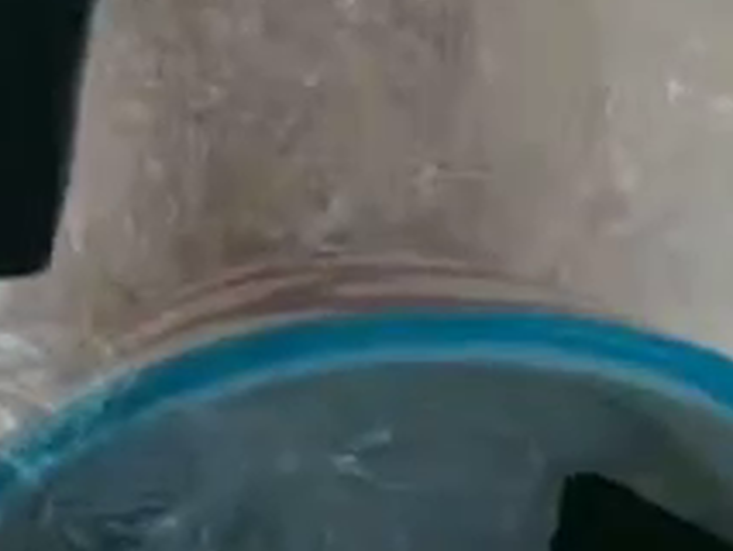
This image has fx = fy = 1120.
- does the surface at 359,153 exceed 19 centimetres in distance from the camera
= Nope.
- Which is more close to camera, the surface at 204,49 or the surface at 590,507?
= surface at 590,507
- If I drew a straight line from the surface at 590,507 to the surface at 359,153, how long would it be (cm)? Just the number.
= 6.3
- How far into the scene is the surface at 380,8, counting from the camera (cm)? Just the number.
= 14.4
- From where the camera is, is the surface at 679,535 the more distant one compared to the surface at 359,5?
= Nope.
- Estimate the real-world distance between the surface at 679,535 and the surface at 380,8. I need it in cm. Just the number.
= 8.0
- Find the depth of the surface at 610,297. I need it in cm. Just the number.
= 15.5
